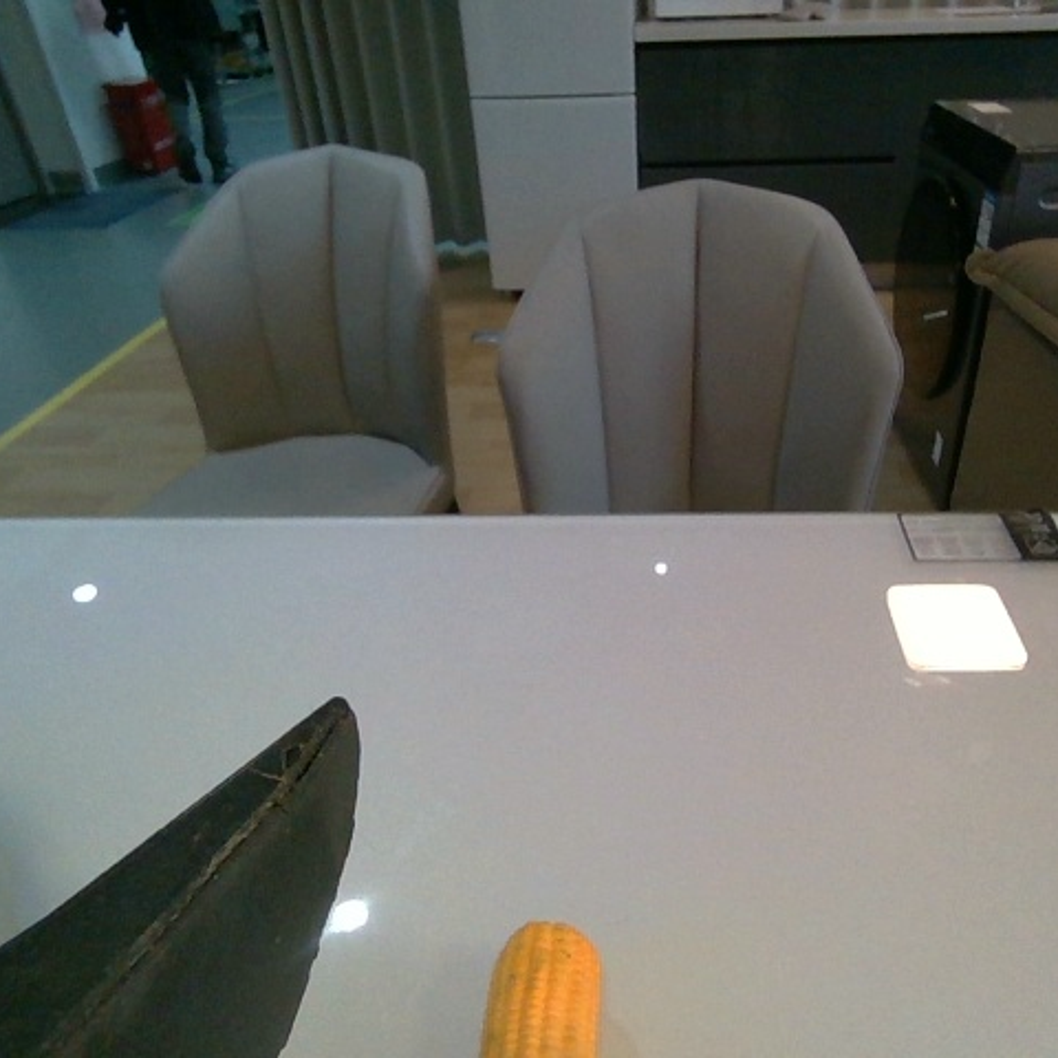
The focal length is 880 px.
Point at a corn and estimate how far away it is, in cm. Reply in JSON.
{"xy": [541, 995], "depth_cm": 36.4}
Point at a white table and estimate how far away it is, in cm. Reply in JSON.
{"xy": [779, 752], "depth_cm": 56.7}
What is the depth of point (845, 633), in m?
0.666
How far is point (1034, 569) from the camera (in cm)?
73.1
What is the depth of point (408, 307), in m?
1.303
